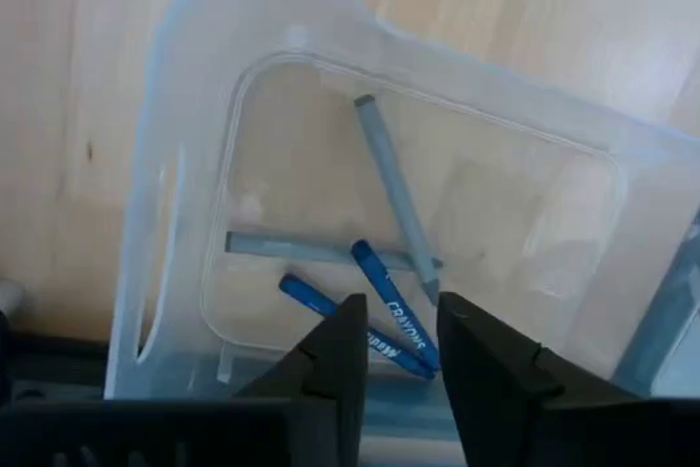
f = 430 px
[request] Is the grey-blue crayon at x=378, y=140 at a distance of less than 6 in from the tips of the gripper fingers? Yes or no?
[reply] yes
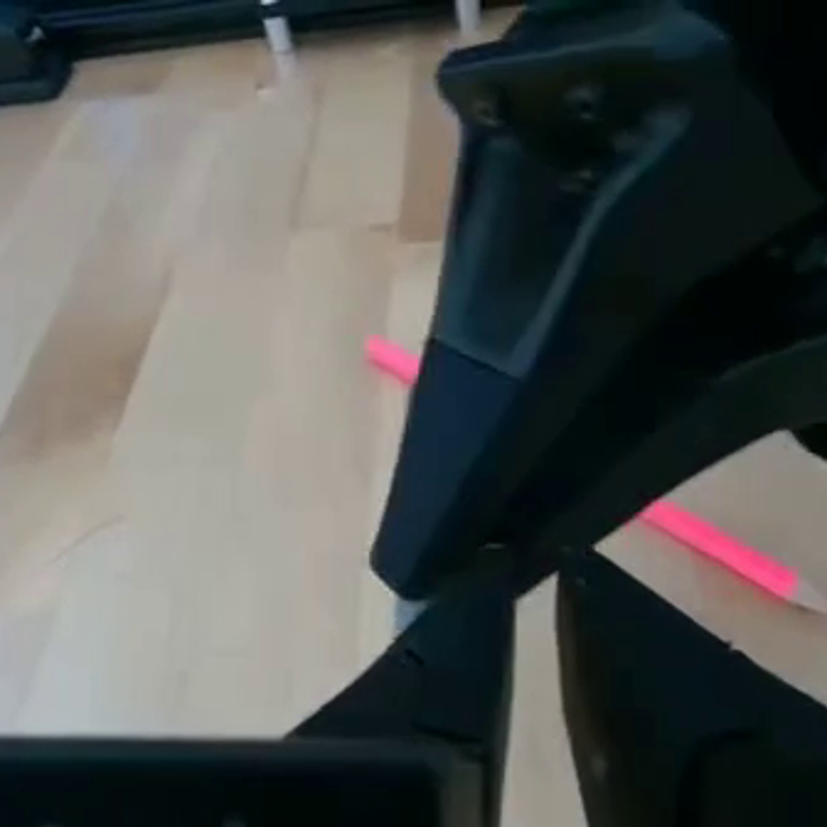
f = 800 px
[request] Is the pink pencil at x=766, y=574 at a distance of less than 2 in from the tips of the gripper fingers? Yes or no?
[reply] no
